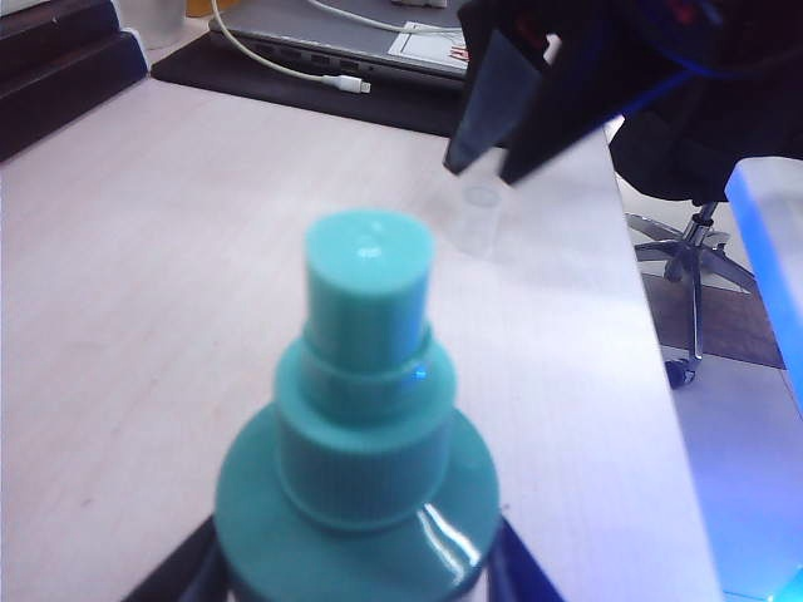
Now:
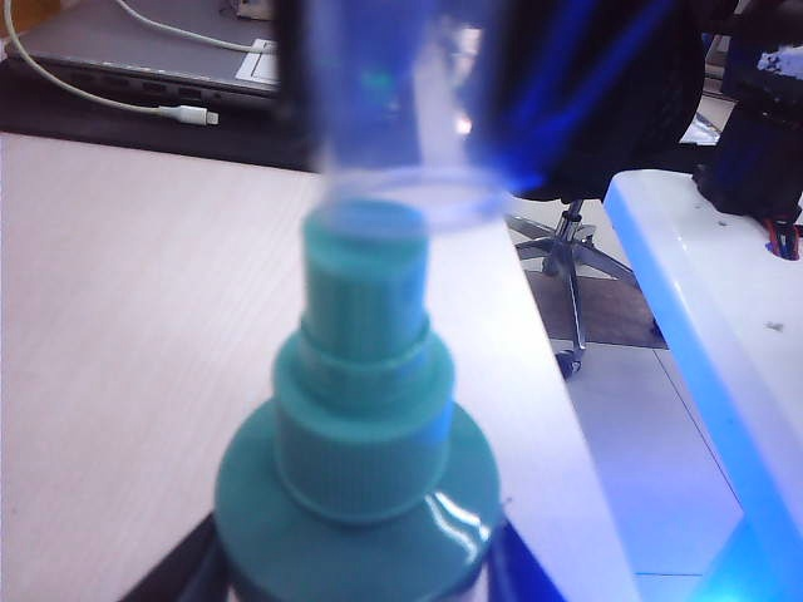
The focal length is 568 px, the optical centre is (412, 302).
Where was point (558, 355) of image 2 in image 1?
[670, 363]
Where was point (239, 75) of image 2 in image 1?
[390, 51]
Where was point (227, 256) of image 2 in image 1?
[370, 196]
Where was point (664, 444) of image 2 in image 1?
[777, 468]
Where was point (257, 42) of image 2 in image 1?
[408, 23]
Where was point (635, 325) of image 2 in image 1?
[762, 343]
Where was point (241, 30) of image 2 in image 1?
[394, 13]
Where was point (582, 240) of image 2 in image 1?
[713, 247]
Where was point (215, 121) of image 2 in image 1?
[367, 89]
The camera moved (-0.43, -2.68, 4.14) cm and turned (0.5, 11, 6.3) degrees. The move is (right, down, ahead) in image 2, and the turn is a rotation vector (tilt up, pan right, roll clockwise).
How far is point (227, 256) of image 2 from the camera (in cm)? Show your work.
Same point in image 1: (370, 196)
Lens distortion: small
With the camera's turn undone = (370, 196) rotated by (-0.5, -11, -6.3) degrees = (246, 209)
Disparity in y = 209 − 256 = -47 px
Pixels from centre = 209 − 302 = -93 px
Depth = (focal length × move down − pixels from centre × move ahead) / disparity = (568 × (-2.68) − (-93) × 4.14) / (-47) = (-1522.24 − (-385.02)) / (-47) = -1137.22 / (-47) = 24.2 cm
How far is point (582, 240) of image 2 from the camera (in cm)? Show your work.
Same point in image 1: (713, 247)
Lens distortion: small
With the camera's turn undone = (713, 247) rotated by (-0.5, -11, -6.3) degrees = (578, 231)
Disparity in y = 231 − 240 = -9 px, too small to triangulate
Depth by eye ≈ 144.9 cm
